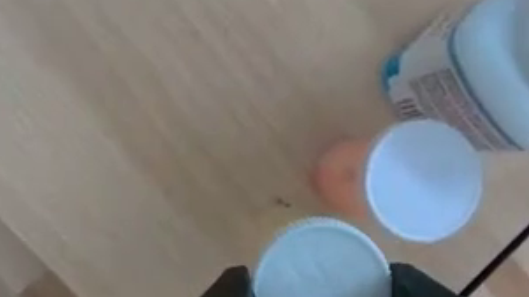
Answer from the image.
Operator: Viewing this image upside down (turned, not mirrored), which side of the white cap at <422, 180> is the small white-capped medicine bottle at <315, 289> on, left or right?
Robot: right
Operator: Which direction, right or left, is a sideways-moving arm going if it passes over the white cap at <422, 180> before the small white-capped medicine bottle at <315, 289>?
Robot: left
